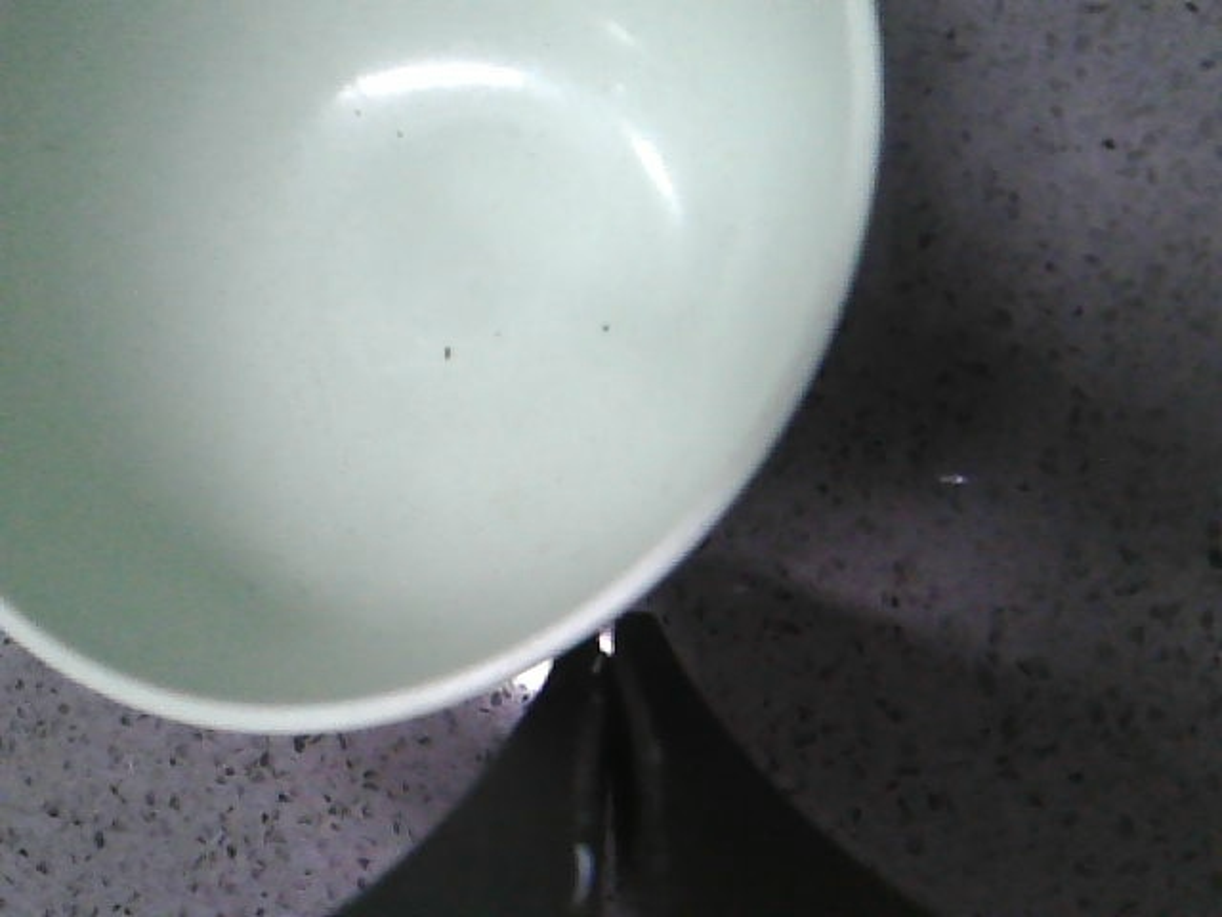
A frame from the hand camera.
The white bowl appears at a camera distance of 16 cm.
